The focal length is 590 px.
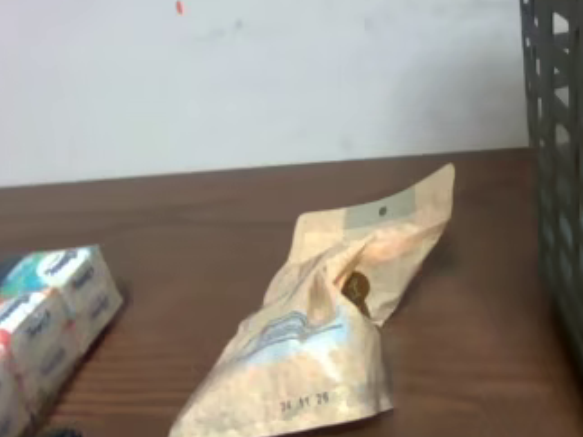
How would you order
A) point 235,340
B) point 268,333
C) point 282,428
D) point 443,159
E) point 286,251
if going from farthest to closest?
point 443,159, point 286,251, point 235,340, point 268,333, point 282,428

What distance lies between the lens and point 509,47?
21.82 inches

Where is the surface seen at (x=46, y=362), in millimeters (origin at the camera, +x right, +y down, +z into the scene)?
(-146, 87, 367)

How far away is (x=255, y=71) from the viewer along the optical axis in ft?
2.00

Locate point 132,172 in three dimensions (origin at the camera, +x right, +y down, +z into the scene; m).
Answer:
(-0.175, -0.050, 0.690)

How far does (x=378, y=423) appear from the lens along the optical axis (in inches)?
12.28

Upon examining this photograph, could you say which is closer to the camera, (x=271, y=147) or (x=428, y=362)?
(x=428, y=362)

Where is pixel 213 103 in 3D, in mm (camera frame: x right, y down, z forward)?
(-78, -118, 633)

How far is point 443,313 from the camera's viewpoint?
386mm

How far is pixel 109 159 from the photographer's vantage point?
684 millimetres

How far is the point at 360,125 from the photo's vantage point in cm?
61.9

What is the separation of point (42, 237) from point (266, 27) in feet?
0.96

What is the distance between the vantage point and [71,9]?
608mm

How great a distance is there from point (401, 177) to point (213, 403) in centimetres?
33.7

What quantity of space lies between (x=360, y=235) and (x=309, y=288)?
8.4 centimetres

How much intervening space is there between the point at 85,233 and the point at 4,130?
0.19m

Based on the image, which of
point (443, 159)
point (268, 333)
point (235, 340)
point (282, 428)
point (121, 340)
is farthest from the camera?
point (443, 159)

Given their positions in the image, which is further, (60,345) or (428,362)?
(60,345)

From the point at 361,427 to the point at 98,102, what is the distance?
18.77 inches

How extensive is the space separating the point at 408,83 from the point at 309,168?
0.14 metres

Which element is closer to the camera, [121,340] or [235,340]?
[235,340]

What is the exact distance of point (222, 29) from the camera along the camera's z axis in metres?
0.59

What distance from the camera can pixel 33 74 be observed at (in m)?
0.65
